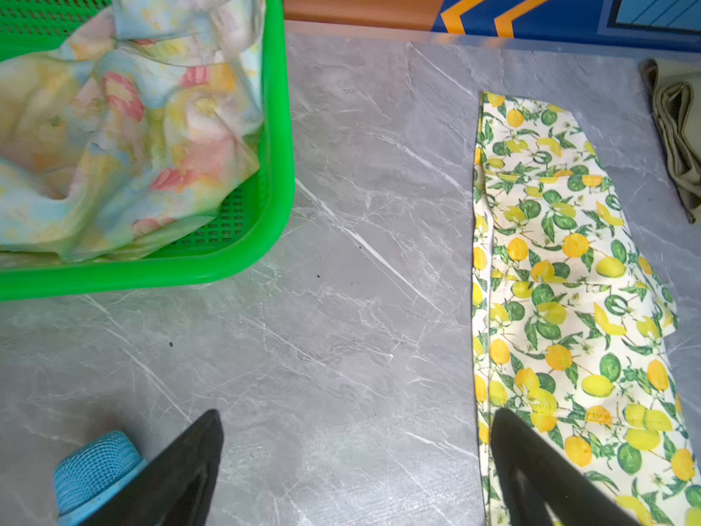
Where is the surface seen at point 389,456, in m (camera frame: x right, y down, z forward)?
(0.037, 0.169, 0.276)

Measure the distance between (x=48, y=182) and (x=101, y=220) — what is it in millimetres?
45

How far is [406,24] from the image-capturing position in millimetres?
394

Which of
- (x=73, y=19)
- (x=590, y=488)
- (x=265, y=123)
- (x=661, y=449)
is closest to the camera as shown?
(x=590, y=488)

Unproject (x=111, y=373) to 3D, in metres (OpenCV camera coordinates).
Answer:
(-0.198, 0.086, 0.253)

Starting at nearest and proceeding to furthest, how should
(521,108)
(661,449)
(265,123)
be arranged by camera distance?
(265,123) < (661,449) < (521,108)

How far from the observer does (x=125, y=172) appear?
0.768ft

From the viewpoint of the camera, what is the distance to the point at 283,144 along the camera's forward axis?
211mm

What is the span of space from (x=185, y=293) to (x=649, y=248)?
560 mm

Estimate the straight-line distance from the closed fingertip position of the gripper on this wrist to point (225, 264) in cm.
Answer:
13.4

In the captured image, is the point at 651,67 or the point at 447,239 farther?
the point at 651,67

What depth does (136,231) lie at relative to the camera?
23.0 centimetres

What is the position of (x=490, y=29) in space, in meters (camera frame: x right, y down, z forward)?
(0.204, -0.319, 0.417)

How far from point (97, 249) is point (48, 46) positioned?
209 millimetres

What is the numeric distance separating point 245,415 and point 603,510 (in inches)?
10.26

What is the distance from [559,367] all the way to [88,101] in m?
0.491

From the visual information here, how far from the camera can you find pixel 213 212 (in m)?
0.265

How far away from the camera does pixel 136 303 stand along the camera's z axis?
0.265m

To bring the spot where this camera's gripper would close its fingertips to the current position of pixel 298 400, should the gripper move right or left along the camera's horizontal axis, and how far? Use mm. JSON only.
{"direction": "left", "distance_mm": 50}

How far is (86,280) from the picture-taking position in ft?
0.575

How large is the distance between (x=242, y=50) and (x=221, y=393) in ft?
0.861

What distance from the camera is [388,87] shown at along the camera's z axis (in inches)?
13.93

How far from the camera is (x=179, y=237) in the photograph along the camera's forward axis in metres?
0.267

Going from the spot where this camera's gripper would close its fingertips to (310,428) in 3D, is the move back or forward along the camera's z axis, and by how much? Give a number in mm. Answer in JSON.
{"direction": "forward", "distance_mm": 173}

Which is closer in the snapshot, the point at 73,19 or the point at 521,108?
the point at 73,19

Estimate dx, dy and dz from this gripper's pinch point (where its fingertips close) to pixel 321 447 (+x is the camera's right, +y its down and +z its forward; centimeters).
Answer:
(-2.9, 10.6, 17.2)

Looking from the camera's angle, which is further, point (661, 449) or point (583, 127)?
point (583, 127)
